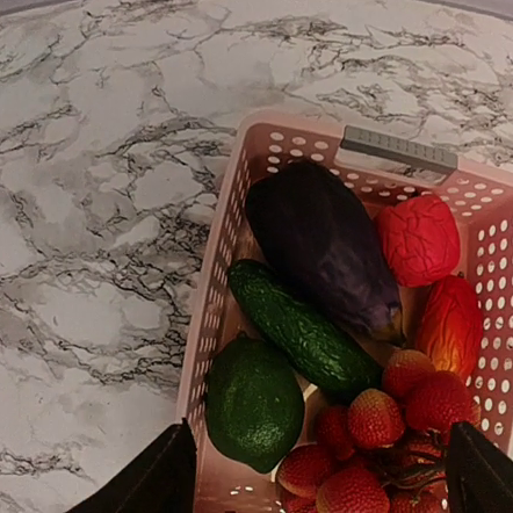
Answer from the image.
How far left or right should I steer the arm to line up with the basket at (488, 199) (millimeters)? Tell me briefly. Answer: Best guess: 129 millimetres right.
Would the gripper still be short of the dark purple eggplant after advancing 110 millimetres in the direction it points? Answer: Yep.
Looking at the image, how far left or right of the fingertips is the dark purple eggplant (millimeters)? Tell me briefly. Answer: Should be 3 millimetres left.
What's the approach-axis offset to the basket from the fingertips (millimeters)? Tell me briefly. Answer: Approximately 204 millimetres.
